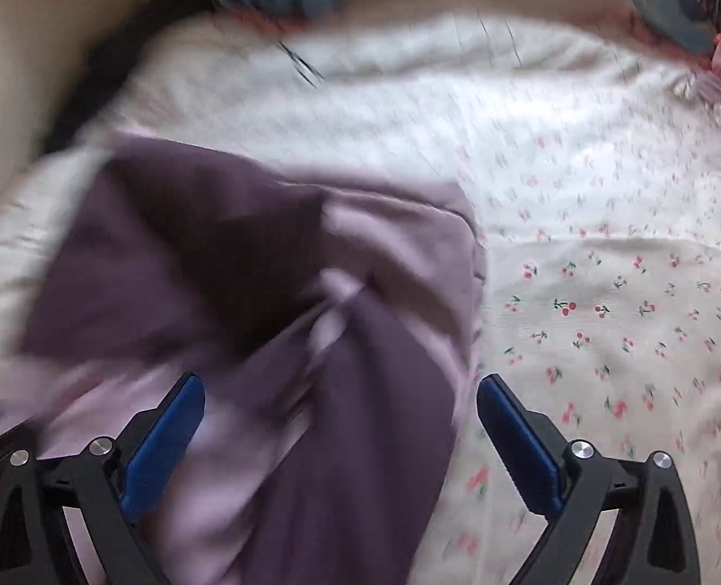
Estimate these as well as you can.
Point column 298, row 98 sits 50.1 cm from the camera.
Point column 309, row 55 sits 56.0 cm from the camera.
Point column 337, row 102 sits 46.8 cm from the camera.
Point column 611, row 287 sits 21.1 cm from the camera.
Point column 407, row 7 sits 60.0 cm from the camera.
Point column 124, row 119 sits 53.0 cm from the camera.
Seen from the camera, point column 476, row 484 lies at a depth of 16.5 cm.
